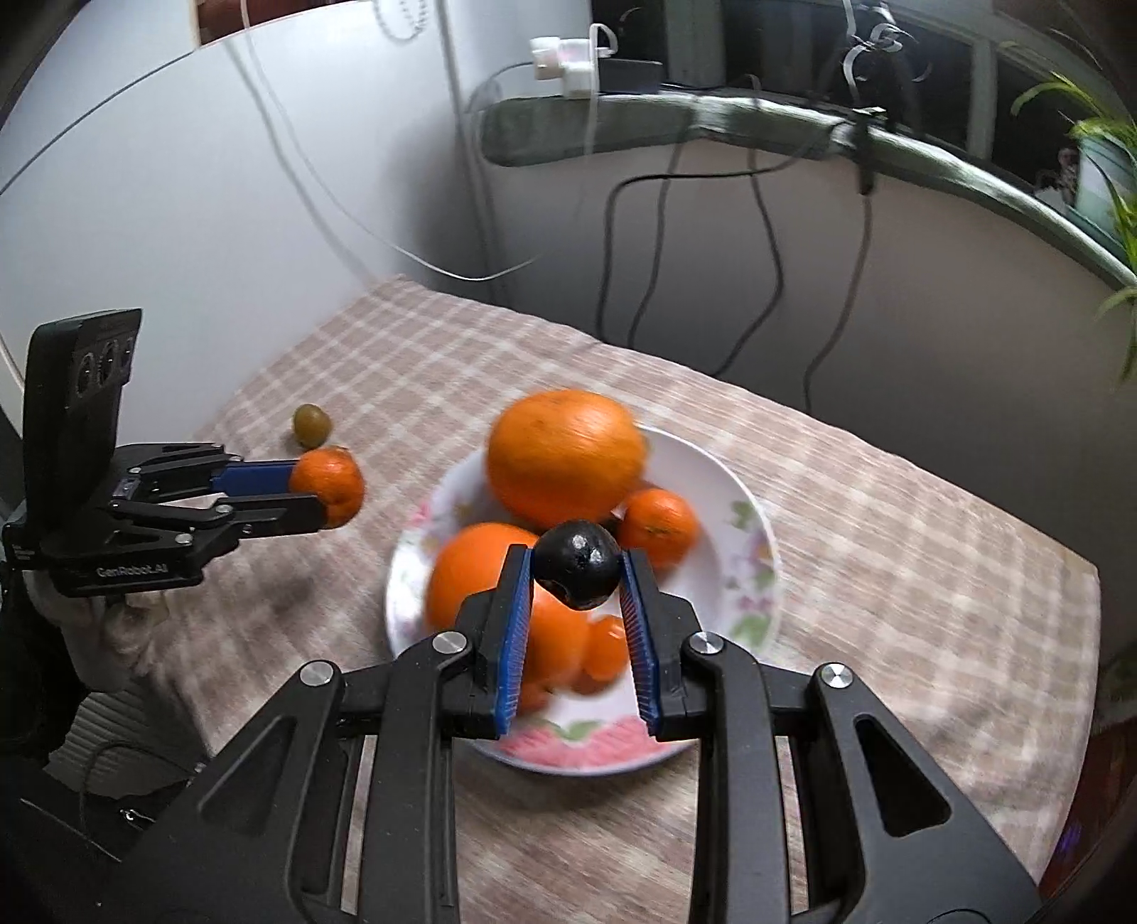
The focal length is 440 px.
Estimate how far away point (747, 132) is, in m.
0.27
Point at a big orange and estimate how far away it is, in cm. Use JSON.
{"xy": [566, 453], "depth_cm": 16.9}
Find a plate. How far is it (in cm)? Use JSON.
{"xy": [586, 736], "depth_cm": 14.3}
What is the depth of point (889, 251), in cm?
26.0
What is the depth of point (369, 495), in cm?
26.9
